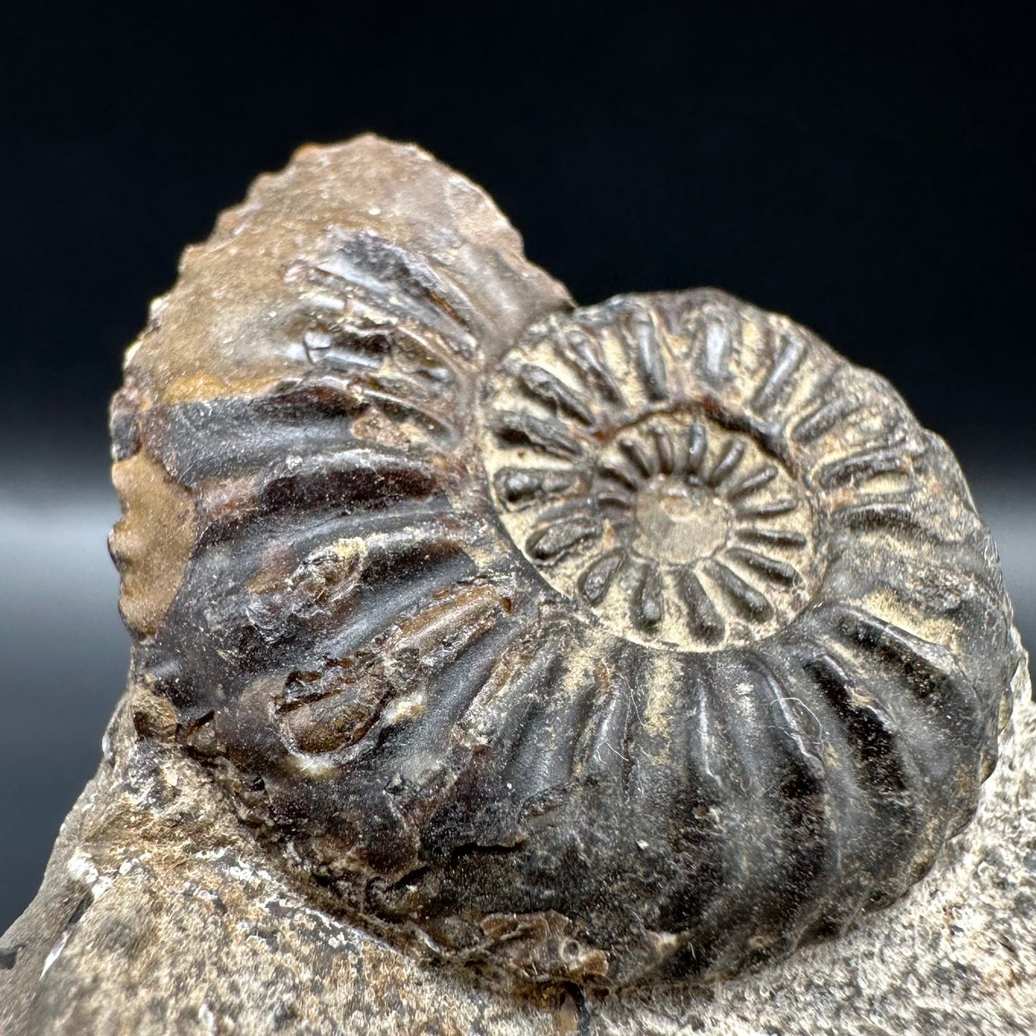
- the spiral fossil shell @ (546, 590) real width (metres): 0.045
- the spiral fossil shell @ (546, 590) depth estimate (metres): 0.071
